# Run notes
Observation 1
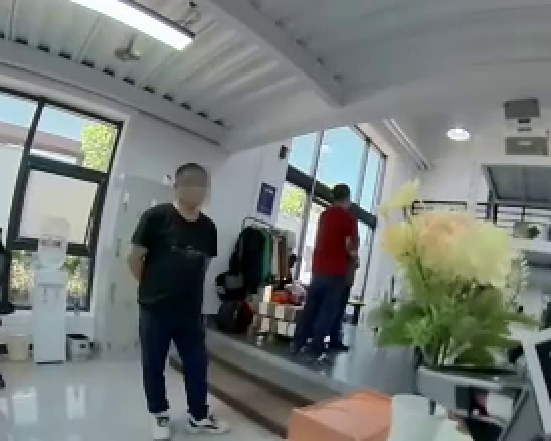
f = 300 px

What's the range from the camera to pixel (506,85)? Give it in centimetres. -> 179 cm.
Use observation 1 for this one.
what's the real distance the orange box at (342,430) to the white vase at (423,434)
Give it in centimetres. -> 22 cm.
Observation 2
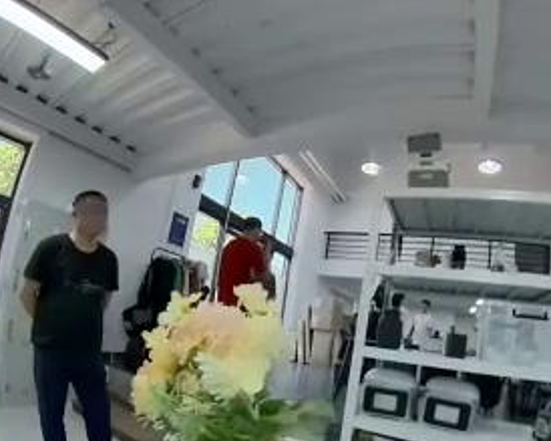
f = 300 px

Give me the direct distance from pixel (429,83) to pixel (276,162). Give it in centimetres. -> 512 cm.
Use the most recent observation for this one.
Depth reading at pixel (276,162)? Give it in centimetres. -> 708 cm.
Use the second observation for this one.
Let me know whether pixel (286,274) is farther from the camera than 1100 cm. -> No.
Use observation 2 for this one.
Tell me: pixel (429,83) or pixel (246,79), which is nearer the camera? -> Pixel (429,83).
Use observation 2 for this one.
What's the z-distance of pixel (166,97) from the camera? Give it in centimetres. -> 287 cm.
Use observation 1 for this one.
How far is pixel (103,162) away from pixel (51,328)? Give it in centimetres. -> 190 cm.
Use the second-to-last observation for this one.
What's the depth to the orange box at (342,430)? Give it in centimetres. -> 39 cm.
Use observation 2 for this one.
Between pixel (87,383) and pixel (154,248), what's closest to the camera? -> Pixel (87,383).
